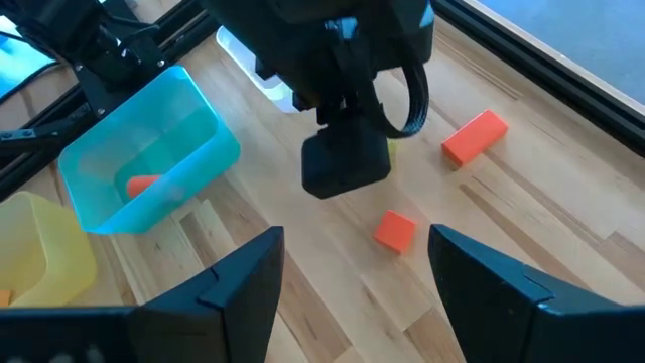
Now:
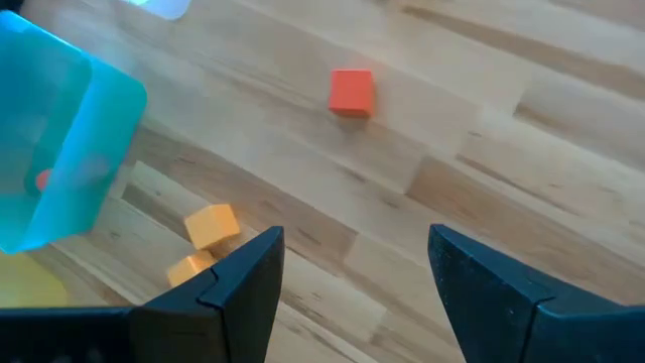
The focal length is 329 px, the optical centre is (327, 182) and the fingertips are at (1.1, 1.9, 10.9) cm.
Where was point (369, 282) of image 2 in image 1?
out of view
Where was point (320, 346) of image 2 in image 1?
out of view
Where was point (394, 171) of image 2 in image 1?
[402, 308]
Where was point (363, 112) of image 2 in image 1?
[397, 250]
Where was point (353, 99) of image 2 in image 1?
[394, 238]
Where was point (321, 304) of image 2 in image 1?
out of view
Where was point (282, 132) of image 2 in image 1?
[328, 234]
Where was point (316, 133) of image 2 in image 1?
[354, 248]
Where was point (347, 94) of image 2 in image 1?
[391, 233]
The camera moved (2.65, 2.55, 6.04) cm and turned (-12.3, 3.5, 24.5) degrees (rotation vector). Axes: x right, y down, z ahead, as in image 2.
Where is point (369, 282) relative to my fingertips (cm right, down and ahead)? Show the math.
Same point in image 1: out of view, so can't triangulate
Depth by eye ≈ 27.4 cm
Right of the camera = (x - centre x) · depth / focal length = (369 - 327) · 27.4 / 329 = 3.5 cm
Down from the camera = (y - centre y) · depth / focal length = (282 - 182) · 27.4 / 329 = 8.3 cm
Offset = (right, down, depth) - fingertips = (3.5, 8.3, 27.4) - (1.1, 1.9, 10.9) = (2.4, 6.4, 16.5) cm
Between the fingers? no
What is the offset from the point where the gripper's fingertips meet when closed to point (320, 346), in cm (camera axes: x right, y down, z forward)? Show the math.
Same point in image 1: out of view, so can't triangulate
Depth by eye ≈ 28.4 cm
Right of the camera = (x - centre x) · depth / focal length = (320 - 327) · 28.4 / 329 = -0.6 cm
Down from the camera = (y - centre y) · depth / focal length = (346 - 182) · 28.4 / 329 = 14.2 cm
Offset = (right, down, depth) - fingertips = (-0.6, 14.2, 28.4) - (1.1, 1.9, 10.9) = (-1.7, 12.3, 17.5) cm
Between the fingers? no
